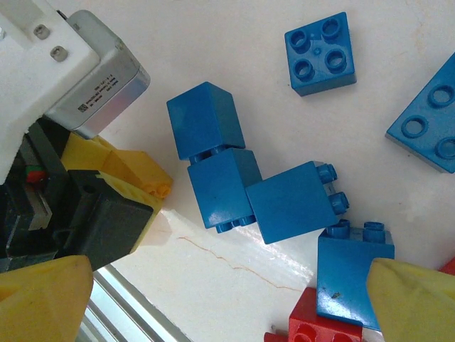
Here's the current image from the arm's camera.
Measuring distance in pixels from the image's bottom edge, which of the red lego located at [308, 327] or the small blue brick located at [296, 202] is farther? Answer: the small blue brick
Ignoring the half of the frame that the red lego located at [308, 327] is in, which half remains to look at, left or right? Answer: left
